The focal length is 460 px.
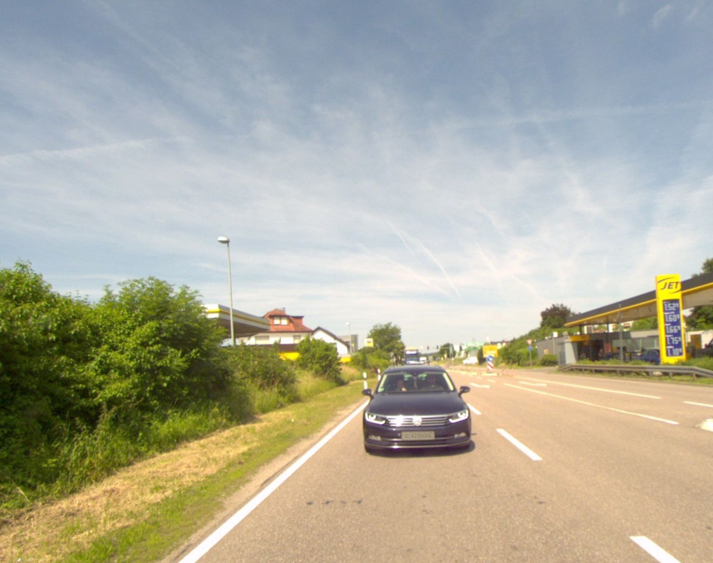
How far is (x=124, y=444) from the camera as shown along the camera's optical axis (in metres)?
9.30

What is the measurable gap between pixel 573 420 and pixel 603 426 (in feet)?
3.71

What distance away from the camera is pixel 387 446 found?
693 cm

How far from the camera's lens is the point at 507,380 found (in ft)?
101

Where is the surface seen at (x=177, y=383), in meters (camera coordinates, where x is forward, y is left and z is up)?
(11.94, 4.33, -2.58)

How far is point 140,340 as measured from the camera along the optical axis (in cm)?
1129

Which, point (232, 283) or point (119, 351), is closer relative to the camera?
point (119, 351)

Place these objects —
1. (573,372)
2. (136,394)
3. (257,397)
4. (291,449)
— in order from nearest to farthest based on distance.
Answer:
(291,449)
(136,394)
(257,397)
(573,372)

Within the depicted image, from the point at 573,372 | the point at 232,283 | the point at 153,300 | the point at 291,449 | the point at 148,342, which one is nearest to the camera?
the point at 291,449

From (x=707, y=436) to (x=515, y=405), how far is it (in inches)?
296

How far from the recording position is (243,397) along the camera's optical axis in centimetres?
1607

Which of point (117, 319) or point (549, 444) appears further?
point (117, 319)

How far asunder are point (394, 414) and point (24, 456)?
223 inches

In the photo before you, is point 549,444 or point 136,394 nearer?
point 549,444

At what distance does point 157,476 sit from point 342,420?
652 centimetres

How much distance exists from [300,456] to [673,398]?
1346 cm

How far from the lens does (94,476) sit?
24.7ft

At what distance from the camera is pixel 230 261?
2801 cm

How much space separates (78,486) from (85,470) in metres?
0.36

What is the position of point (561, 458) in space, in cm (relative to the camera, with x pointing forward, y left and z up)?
(679, -334, -283)

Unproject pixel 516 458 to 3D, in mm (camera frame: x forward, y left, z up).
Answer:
(7083, -2673, -2910)

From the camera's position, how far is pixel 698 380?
1928 centimetres

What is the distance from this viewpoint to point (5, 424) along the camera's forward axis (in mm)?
7751
